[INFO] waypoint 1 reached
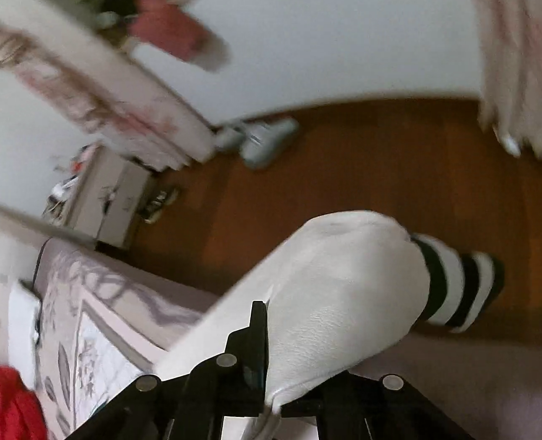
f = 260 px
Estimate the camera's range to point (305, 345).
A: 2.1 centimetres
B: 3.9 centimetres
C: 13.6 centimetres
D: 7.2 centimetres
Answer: D
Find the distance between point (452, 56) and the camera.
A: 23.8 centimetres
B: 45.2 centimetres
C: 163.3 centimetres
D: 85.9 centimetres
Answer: B
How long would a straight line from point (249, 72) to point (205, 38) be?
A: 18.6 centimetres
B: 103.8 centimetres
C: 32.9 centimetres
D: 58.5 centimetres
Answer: A
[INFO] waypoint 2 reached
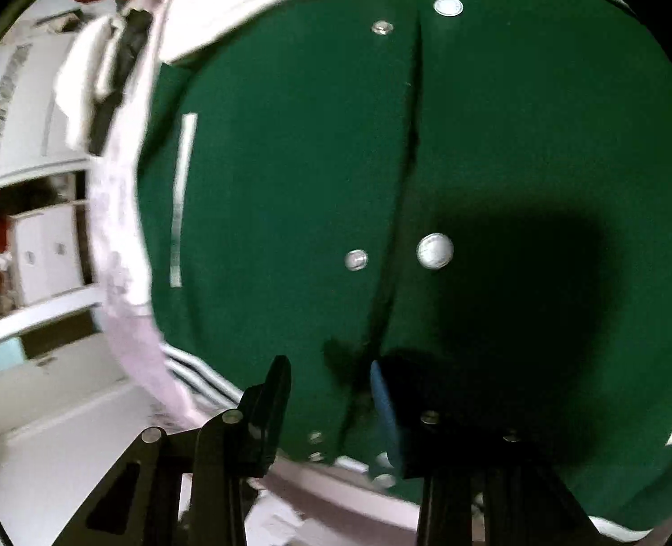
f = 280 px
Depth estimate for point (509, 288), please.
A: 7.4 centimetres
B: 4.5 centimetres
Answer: A
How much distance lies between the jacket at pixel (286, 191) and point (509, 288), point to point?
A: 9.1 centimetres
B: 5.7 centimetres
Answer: A
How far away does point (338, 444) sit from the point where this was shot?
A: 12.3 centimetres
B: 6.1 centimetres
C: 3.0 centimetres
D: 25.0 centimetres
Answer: A
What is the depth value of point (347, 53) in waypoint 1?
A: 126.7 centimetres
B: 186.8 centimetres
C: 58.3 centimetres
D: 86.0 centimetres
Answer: C
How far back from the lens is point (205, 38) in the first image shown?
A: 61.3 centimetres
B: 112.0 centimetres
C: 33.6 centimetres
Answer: A
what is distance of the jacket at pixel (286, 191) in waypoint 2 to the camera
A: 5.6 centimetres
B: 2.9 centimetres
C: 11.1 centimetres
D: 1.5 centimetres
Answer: C
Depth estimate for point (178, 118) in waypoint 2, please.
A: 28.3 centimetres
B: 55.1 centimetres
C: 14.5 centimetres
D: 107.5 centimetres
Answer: C
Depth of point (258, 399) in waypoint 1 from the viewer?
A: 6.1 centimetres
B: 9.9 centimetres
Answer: A
